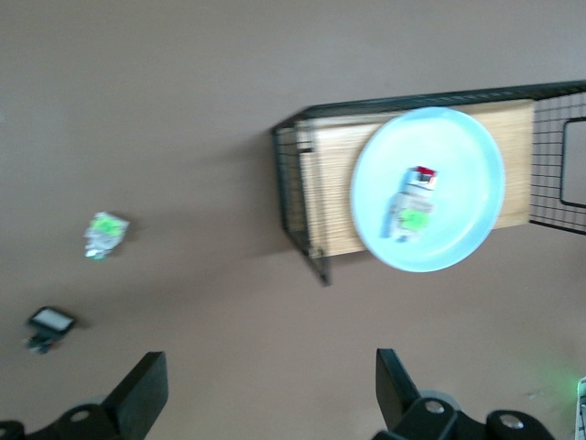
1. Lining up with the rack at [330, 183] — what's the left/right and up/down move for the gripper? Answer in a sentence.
The gripper is lined up with the rack at [330, 183] once it moves 4.7 cm right and 8.6 cm up.
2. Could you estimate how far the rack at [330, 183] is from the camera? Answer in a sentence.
The z-distance from the camera to the rack at [330, 183] is 38.3 cm.
